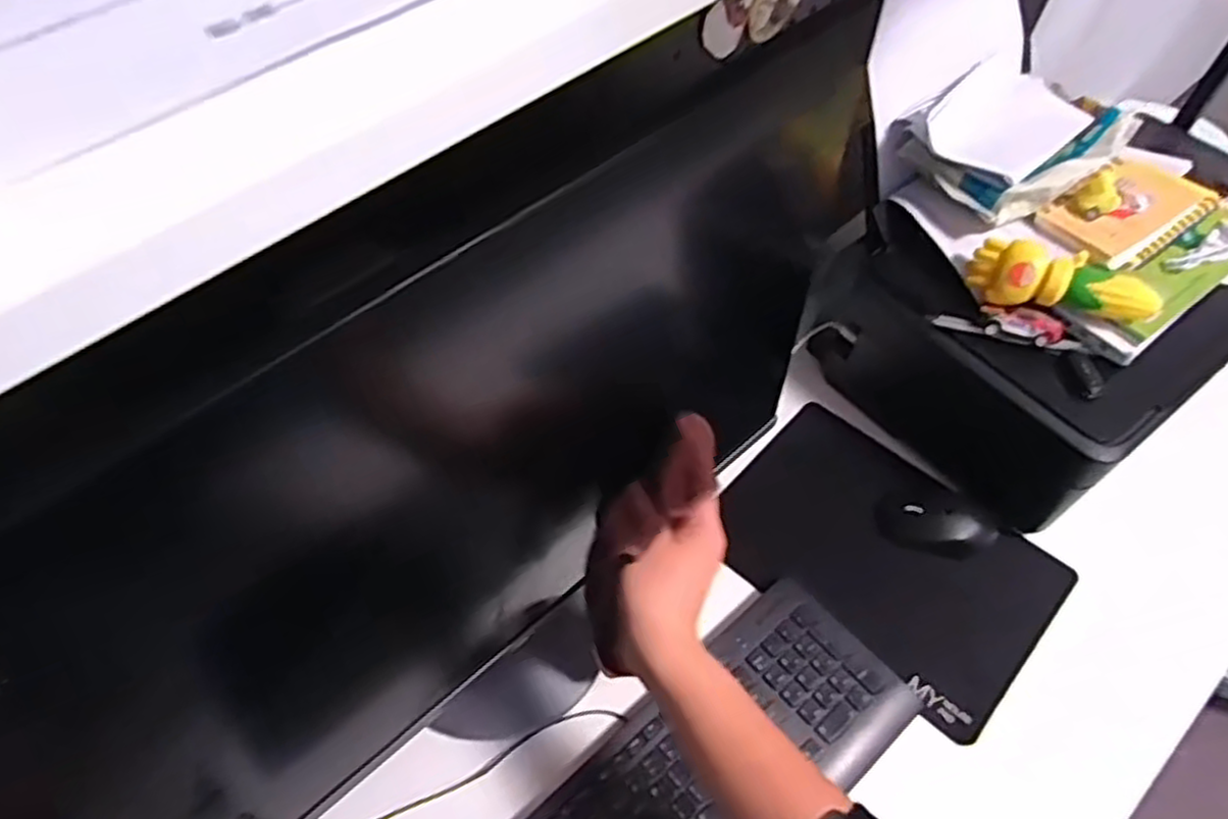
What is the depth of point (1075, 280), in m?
0.576
